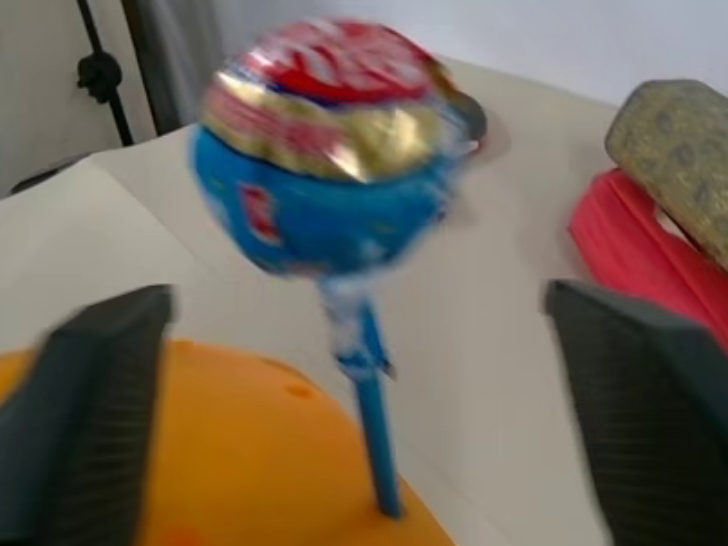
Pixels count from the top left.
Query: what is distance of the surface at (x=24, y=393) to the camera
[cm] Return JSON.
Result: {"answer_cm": 7.0}
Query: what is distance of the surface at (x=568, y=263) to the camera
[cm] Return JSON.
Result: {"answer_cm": 47.5}
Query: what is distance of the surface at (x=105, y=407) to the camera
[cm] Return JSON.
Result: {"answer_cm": 7.2}
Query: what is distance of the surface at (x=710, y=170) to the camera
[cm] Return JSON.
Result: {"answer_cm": 39.6}
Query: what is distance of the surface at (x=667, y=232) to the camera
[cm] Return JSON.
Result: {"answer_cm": 41.7}
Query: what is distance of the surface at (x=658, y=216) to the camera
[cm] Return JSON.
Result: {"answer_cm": 42.7}
